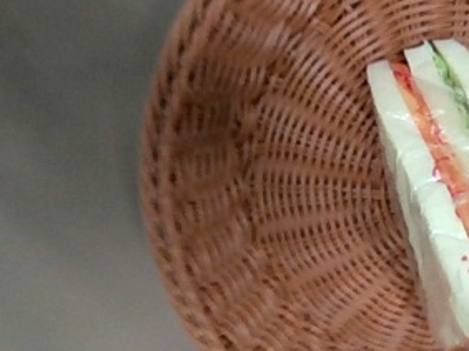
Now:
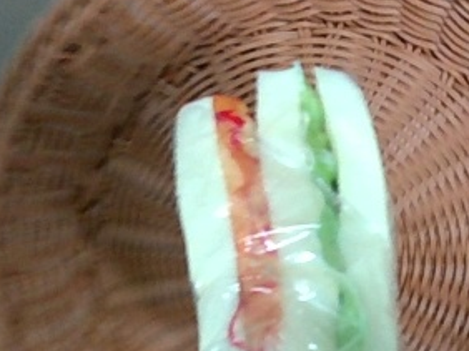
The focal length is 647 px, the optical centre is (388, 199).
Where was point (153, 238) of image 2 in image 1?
[299, 171]
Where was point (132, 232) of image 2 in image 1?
[286, 164]
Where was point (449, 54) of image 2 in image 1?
out of view
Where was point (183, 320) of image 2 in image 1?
[334, 247]
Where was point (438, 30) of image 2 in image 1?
out of view
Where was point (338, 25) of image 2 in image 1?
out of view
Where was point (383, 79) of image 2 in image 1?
out of view
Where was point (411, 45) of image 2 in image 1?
out of view
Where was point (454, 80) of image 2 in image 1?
out of view
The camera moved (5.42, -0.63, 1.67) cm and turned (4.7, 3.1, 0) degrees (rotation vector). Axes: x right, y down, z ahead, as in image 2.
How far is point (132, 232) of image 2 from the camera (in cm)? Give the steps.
Match in image 1: (286, 164)
Lens distortion: small
Without the rotation = (286, 164) rotated by (-4.7, -3.1, 0) degrees = (250, 217)
Parallax in x = 250 - 132 = 118 px
Pixels from centre = 250 - 388 = -138 px
Depth = (focal length * move right - pixels from centre * move ahead) / parallax = (647 * 5.42 - (-138) * 1.67) / 118 = (3506.74 - (-230.46)) / 118 = 3737.2 / 118 = 31.7 cm
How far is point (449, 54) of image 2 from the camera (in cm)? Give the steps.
Match in image 1: out of view, so can't triangulate
Depth by eye ~ 29.3 cm
